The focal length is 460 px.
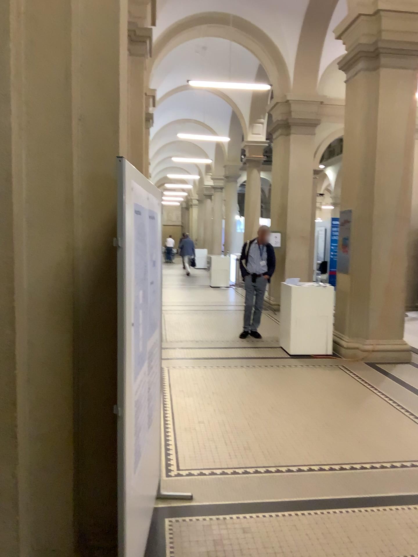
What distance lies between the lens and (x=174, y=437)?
3.79 m

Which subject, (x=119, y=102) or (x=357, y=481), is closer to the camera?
(x=119, y=102)

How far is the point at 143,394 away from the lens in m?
2.23

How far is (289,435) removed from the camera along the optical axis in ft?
12.7

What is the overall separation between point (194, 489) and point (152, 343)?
122 cm

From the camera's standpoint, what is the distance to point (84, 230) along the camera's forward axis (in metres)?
2.01

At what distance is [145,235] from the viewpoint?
2.16 meters

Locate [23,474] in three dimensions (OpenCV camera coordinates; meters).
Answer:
(-0.75, 0.80, 1.88)

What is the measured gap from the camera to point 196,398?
468cm

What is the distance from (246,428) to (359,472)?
1.02 metres

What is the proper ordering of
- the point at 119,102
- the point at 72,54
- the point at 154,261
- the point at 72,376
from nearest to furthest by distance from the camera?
the point at 72,54 < the point at 72,376 < the point at 119,102 < the point at 154,261

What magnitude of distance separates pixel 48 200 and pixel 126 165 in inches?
13.4

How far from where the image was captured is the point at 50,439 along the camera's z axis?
1.93 metres

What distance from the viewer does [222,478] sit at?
318cm

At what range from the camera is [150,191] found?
2162 millimetres

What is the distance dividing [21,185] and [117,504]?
1.28m

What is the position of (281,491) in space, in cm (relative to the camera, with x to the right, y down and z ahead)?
(46, 141, 303)

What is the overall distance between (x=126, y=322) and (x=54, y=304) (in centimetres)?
33

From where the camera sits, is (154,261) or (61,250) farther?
(154,261)

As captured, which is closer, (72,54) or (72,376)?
(72,54)

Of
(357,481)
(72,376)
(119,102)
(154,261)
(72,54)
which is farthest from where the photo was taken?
(357,481)

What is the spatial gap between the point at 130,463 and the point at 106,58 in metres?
1.69

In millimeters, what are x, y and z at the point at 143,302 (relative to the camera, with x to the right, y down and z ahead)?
(-319, 123, 2232)
